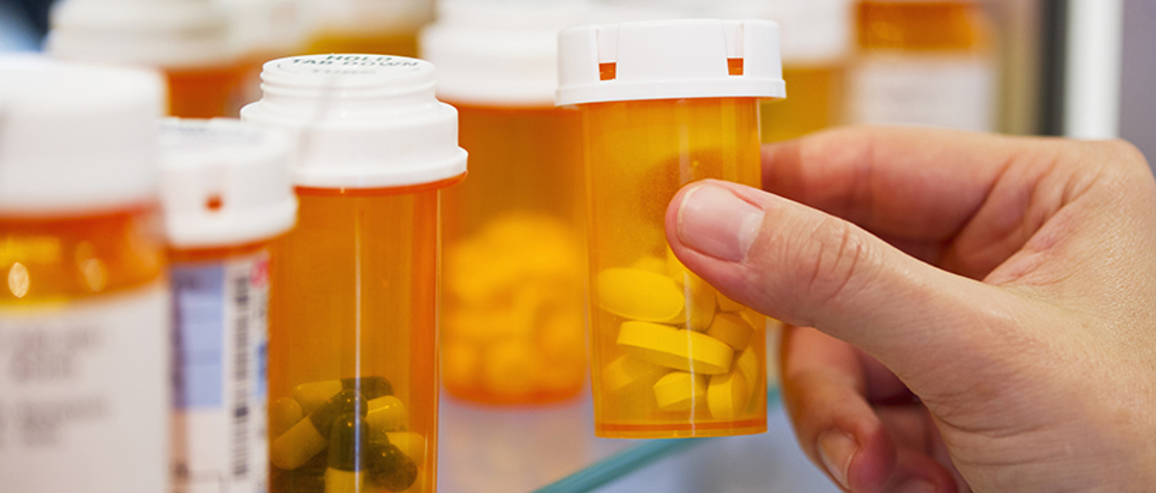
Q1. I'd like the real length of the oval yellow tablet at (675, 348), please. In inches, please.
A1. 0.8

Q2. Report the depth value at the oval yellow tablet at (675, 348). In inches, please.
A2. 10.2

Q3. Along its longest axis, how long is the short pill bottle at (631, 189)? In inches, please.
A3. 2.8

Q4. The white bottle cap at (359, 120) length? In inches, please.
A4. 1.4

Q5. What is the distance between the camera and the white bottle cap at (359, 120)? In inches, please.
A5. 9.4

